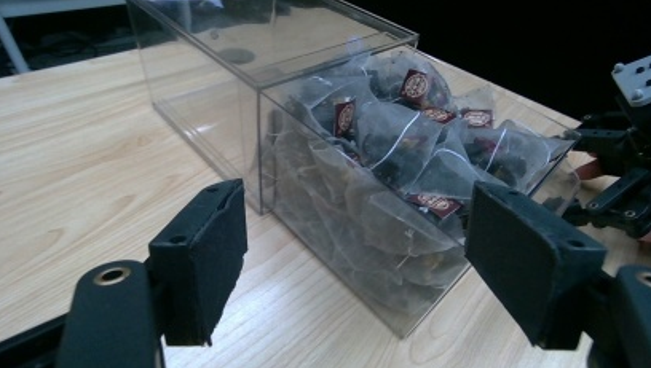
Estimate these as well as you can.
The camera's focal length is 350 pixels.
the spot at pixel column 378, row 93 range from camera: 0.242 meters
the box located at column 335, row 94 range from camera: 0.198 meters
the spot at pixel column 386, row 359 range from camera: 0.203 meters
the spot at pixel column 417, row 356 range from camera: 0.206 meters
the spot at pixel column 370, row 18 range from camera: 0.294 meters
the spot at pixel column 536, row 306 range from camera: 0.072 meters
